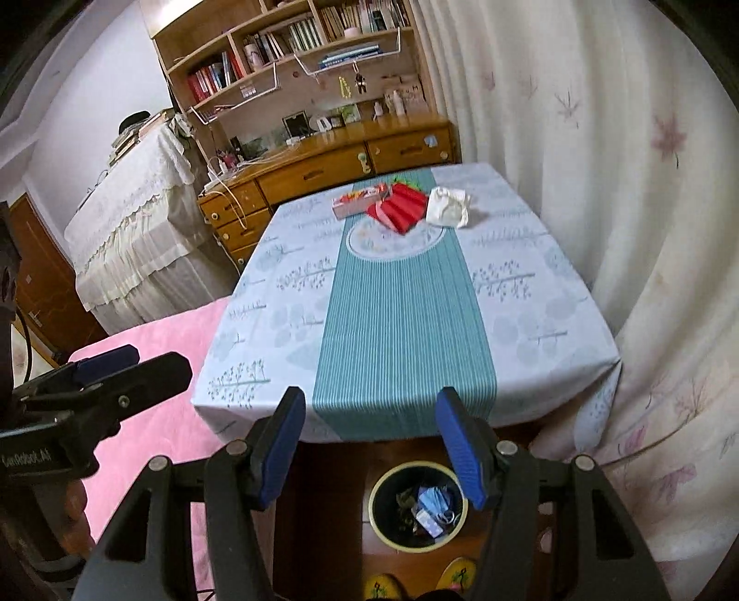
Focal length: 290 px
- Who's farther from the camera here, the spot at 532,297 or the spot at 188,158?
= spot at 188,158
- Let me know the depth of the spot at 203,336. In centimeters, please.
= 70.0
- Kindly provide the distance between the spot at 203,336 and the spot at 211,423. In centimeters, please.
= 35.8
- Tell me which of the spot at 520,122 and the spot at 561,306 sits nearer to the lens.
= spot at 561,306
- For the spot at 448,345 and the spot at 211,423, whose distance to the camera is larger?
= spot at 211,423
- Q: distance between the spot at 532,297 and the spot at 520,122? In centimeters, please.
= 41.9
